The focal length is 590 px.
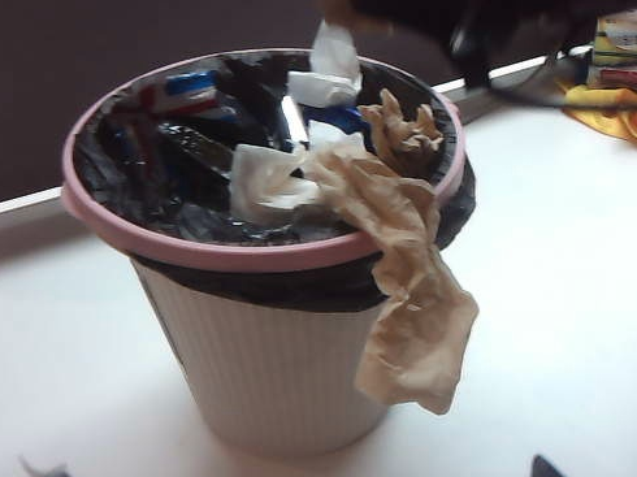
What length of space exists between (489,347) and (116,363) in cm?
36.3

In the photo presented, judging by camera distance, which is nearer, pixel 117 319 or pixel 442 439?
pixel 442 439

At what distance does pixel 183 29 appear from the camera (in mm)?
709

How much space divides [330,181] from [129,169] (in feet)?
0.52

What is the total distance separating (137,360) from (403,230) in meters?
0.38

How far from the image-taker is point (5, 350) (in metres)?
0.60

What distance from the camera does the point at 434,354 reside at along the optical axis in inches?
11.39

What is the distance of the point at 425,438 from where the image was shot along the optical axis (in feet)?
1.64

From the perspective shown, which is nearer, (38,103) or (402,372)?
(402,372)

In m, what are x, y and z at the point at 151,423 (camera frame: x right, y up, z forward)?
(-0.147, -0.163, 0.530)

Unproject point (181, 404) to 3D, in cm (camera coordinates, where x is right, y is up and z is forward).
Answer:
(-12.4, -15.1, 54.2)

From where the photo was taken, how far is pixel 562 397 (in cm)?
52.5

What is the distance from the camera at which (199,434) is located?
0.52m

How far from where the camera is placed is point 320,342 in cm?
37.2

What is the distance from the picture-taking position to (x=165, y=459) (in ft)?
1.65

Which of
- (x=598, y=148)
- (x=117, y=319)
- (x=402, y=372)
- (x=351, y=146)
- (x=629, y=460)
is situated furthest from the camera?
(x=598, y=148)

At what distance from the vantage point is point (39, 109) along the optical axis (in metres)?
0.70

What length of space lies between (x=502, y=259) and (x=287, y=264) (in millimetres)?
430

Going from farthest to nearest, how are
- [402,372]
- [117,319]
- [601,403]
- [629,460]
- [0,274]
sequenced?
[0,274]
[117,319]
[601,403]
[629,460]
[402,372]

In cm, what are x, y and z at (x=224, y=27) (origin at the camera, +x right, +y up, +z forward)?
(-11.3, 25.4, 72.8)

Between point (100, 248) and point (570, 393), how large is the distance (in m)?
0.53

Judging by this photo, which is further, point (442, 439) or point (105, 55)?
point (105, 55)

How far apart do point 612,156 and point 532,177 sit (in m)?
0.14
